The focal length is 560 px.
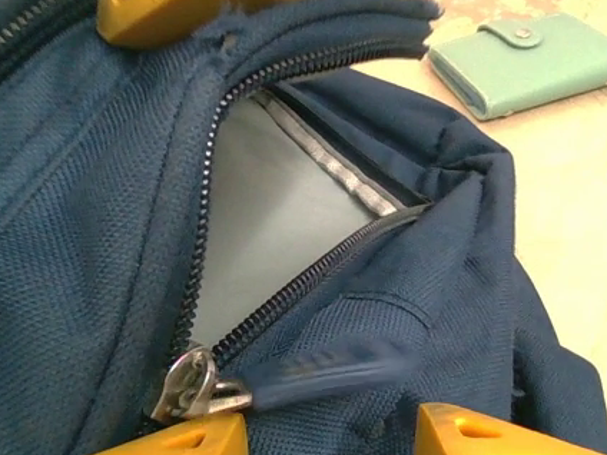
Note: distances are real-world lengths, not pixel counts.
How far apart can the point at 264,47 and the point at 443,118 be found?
153 millimetres

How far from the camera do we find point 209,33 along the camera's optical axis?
0.09 m

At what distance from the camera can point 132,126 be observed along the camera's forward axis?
0.291 feet

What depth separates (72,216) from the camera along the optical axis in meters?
0.09

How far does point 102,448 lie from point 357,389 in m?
0.04

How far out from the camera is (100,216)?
0.08 m

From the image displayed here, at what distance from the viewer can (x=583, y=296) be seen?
0.24 m

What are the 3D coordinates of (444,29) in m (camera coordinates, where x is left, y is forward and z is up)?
(-0.104, 0.407, 0.146)

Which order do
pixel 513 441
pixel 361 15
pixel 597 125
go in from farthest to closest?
pixel 597 125 > pixel 361 15 > pixel 513 441

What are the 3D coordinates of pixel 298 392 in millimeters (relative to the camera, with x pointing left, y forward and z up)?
(1, 97, -29)

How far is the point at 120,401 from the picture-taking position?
86mm

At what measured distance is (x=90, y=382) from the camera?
0.277 ft

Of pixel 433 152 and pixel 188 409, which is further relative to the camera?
pixel 433 152

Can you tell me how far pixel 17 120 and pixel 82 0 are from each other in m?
0.02

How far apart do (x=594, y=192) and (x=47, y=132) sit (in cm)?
27.0

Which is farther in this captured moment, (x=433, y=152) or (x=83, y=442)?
(x=433, y=152)

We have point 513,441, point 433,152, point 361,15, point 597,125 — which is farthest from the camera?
point 597,125

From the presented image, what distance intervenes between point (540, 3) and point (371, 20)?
384mm

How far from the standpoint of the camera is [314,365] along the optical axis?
0.331 feet

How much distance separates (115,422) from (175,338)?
0.01 m

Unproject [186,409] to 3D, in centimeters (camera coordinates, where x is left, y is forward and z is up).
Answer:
(1.8, 8.8, -2.9)

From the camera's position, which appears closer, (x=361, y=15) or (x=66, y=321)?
(x=66, y=321)

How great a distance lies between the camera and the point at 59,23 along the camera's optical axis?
0.10 metres
